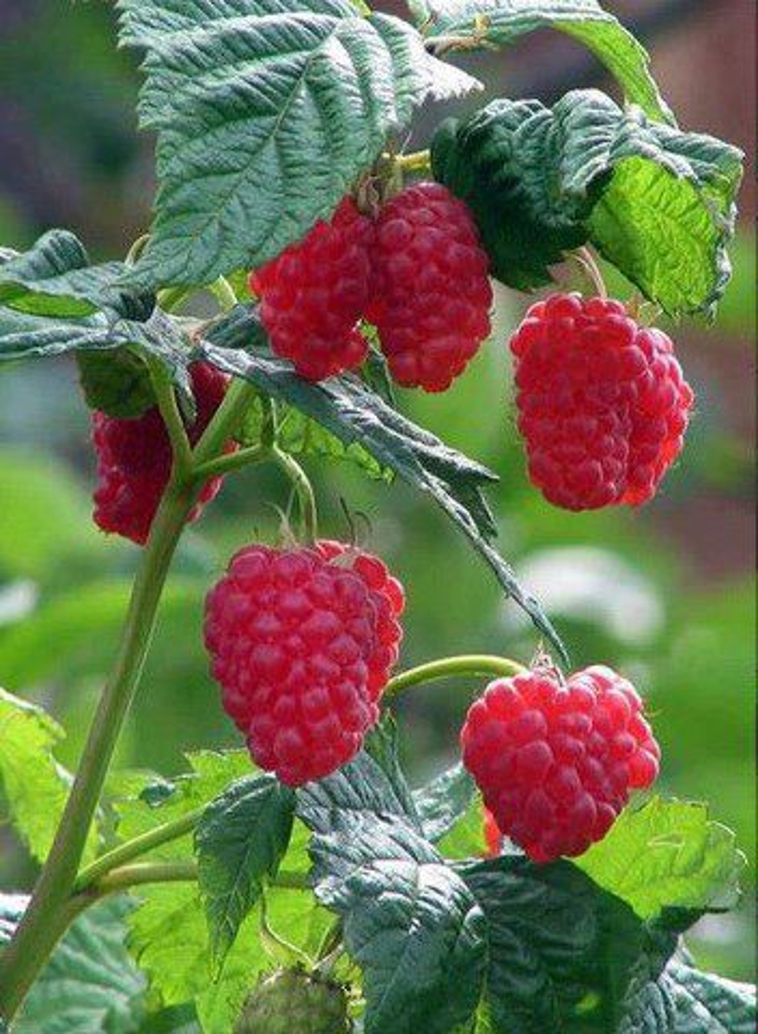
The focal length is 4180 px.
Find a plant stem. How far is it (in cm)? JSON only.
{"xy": [453, 671], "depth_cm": 48.8}
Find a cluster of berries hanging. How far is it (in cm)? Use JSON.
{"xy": [382, 289], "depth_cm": 44.8}
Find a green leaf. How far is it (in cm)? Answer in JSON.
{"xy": [377, 440], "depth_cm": 43.8}
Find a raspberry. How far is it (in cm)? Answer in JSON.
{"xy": [300, 653], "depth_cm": 45.2}
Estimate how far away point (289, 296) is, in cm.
44.0
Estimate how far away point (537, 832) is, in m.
0.466
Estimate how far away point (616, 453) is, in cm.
46.0
